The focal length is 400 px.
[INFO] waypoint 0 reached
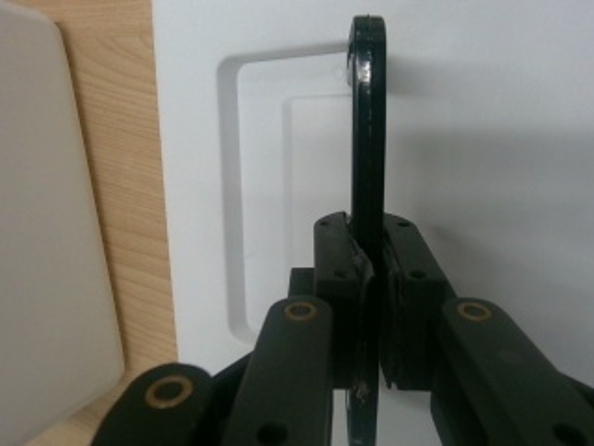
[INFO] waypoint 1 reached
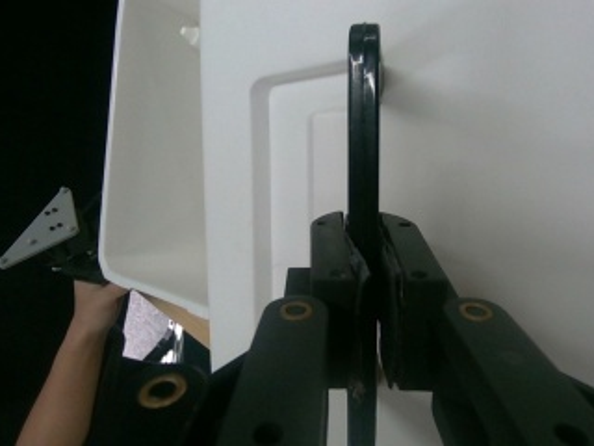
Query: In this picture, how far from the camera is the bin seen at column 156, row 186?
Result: 36.6 cm.
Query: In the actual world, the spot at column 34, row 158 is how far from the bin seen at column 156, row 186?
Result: 96.9 cm.
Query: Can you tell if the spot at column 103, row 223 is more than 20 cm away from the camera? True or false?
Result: True.
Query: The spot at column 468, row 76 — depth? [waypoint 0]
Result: 12.6 cm.
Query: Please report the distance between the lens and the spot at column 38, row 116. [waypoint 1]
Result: 112.2 cm.
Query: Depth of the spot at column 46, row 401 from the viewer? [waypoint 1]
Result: 52.9 cm.
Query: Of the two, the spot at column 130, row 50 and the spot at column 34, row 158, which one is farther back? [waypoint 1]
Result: The spot at column 34, row 158.
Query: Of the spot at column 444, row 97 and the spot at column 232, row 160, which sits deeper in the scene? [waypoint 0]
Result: The spot at column 232, row 160.
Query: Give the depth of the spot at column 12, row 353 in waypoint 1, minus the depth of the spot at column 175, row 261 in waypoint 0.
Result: 100.8 cm.
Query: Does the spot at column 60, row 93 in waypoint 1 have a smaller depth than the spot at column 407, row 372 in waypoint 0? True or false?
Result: False.
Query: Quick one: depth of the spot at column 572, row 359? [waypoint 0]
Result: 12.8 cm.
